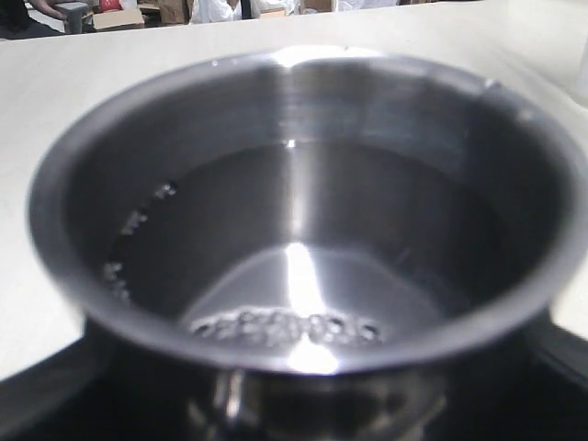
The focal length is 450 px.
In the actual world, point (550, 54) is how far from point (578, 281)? 27.7 cm.
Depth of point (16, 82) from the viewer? 38.8 cm.
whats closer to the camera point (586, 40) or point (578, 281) Point (578, 281).
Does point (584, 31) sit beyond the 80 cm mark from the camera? Nope.
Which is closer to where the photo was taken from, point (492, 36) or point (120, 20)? Point (492, 36).
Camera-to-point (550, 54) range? 38.3 cm.
